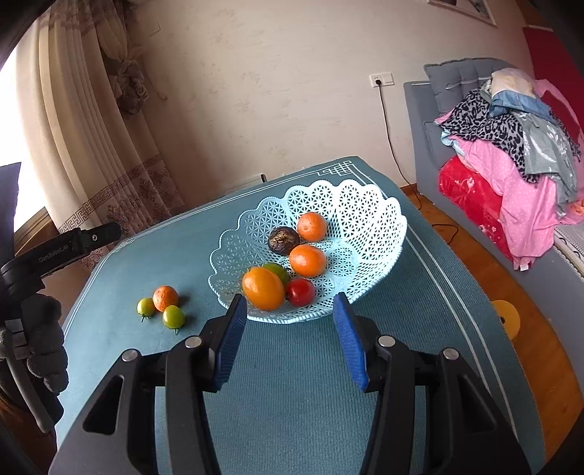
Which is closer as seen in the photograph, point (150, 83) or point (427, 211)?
point (150, 83)

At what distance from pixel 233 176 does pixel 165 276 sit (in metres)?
1.198

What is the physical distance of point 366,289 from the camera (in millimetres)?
148

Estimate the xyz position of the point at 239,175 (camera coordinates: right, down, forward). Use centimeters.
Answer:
(-33.8, -43.7, 143.6)

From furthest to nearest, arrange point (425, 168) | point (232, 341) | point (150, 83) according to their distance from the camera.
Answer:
point (425, 168), point (150, 83), point (232, 341)

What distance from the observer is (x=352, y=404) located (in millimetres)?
136

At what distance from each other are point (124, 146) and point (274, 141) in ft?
2.973

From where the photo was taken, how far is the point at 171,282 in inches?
13.18

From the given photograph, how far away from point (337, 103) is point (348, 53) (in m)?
0.385

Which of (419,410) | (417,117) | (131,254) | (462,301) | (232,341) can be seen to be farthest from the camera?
(417,117)

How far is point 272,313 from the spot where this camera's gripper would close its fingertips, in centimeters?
7.6

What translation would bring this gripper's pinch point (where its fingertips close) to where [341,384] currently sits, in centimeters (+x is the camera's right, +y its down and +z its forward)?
(4.0, 8.0, 2.3)

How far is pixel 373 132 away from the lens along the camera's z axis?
134.5cm

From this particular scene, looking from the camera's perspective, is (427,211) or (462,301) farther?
(427,211)

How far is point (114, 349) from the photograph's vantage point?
24.1 centimetres

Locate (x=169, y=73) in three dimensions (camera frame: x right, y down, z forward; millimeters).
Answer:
(-758, -1059, 966)

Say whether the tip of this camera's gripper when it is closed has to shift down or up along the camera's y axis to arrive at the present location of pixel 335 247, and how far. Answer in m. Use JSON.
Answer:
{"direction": "up", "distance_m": 0.029}

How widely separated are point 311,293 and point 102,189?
89.9 centimetres

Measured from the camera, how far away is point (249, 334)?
221 millimetres

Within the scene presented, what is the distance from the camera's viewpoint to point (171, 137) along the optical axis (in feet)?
3.985

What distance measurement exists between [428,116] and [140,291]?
5.697 feet

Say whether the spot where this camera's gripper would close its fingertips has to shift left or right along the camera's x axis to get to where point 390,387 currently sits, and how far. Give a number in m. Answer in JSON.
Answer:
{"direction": "right", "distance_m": 0.029}

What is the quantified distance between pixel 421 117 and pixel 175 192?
1758 millimetres

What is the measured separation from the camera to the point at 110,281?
1.308ft

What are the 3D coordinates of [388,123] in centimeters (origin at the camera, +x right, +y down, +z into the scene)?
(69.4, -82.4, 131.1)

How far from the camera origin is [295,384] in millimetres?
164

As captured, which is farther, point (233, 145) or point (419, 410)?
point (233, 145)
